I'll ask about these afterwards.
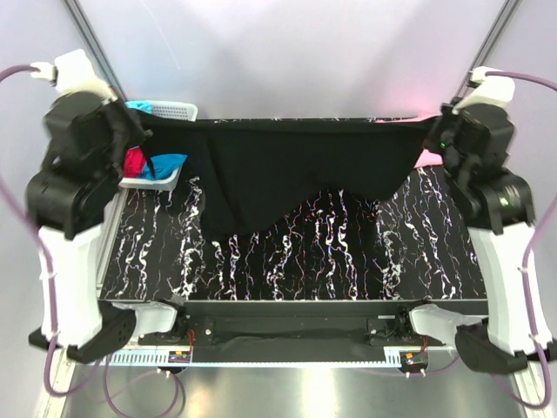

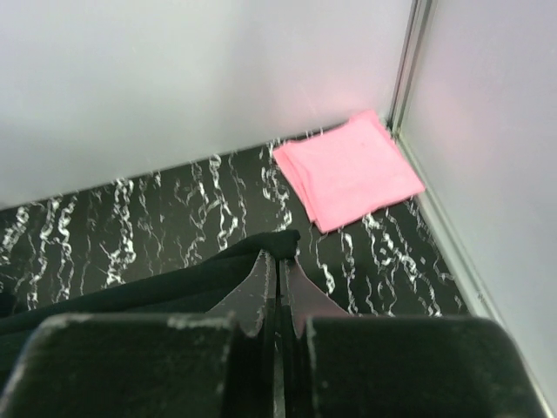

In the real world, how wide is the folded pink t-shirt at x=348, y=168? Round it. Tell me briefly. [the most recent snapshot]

The width across the folded pink t-shirt at x=348, y=168 works out to 0.23 metres.

